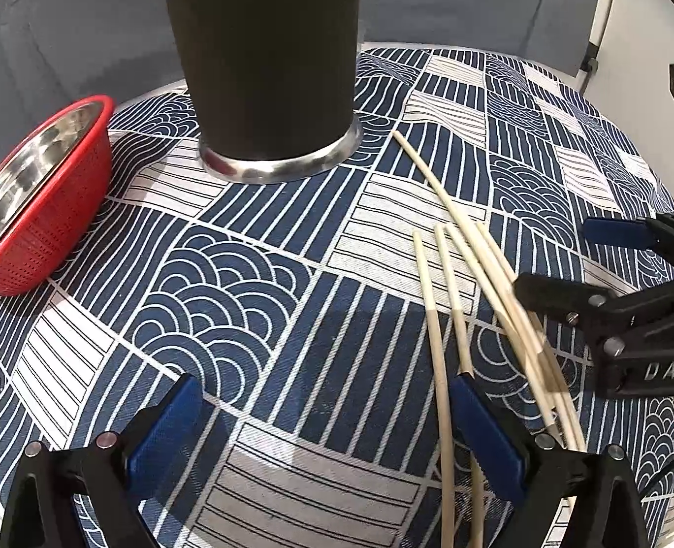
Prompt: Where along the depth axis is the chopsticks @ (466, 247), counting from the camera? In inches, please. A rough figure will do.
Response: 6 inches

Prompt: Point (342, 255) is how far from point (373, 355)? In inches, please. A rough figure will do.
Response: 2 inches

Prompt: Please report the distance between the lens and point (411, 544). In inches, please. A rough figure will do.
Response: 3 inches

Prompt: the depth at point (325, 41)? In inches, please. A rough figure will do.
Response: 5 inches

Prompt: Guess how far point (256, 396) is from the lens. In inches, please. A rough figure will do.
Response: 4 inches

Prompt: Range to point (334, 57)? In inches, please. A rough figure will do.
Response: 5 inches

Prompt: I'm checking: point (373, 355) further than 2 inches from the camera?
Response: Yes

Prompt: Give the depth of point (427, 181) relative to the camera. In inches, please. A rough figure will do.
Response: 7 inches

